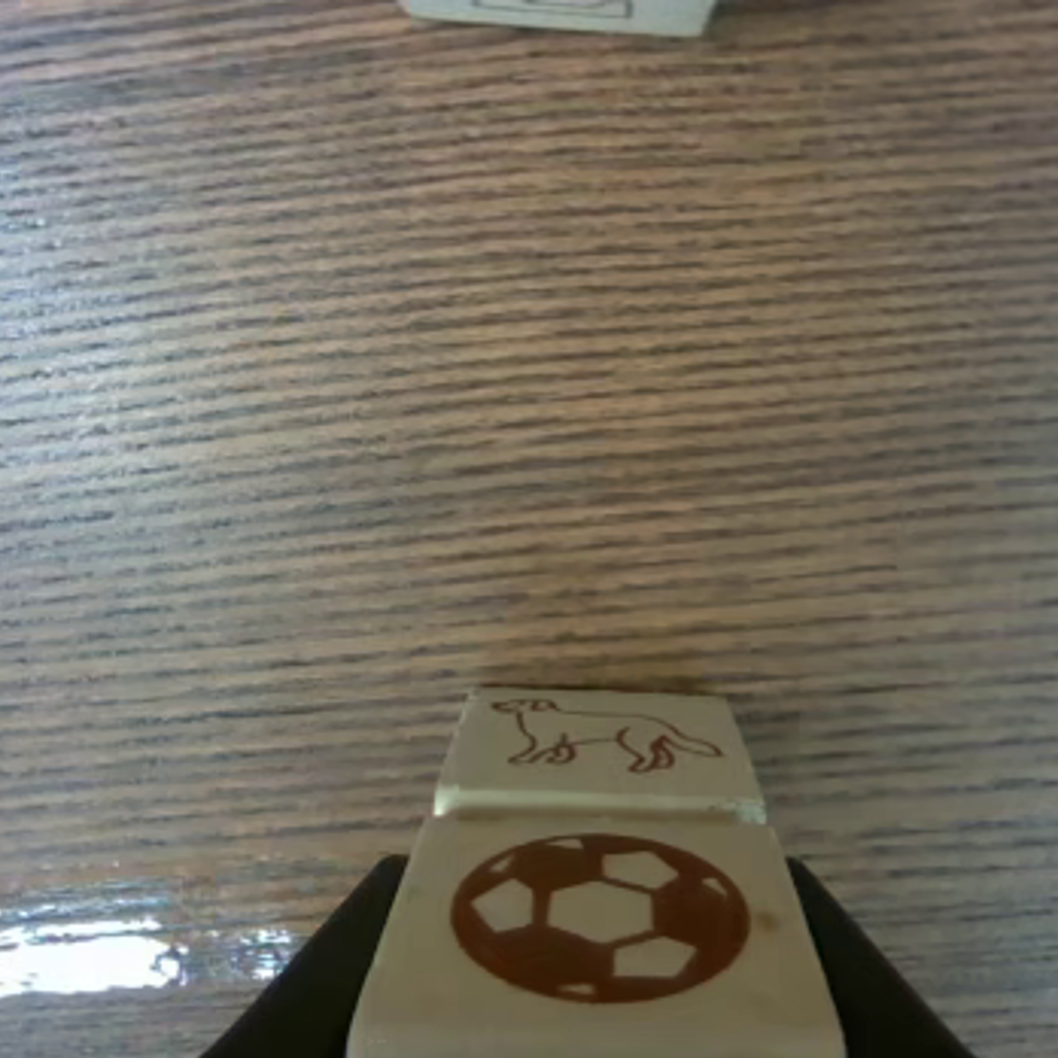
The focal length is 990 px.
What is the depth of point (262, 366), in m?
0.111
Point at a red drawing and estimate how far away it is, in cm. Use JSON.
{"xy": [560, 731], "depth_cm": 10.8}
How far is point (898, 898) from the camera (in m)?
0.125
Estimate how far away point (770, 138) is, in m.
0.105
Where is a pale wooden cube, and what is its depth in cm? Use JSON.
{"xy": [594, 956], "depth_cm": 7.2}
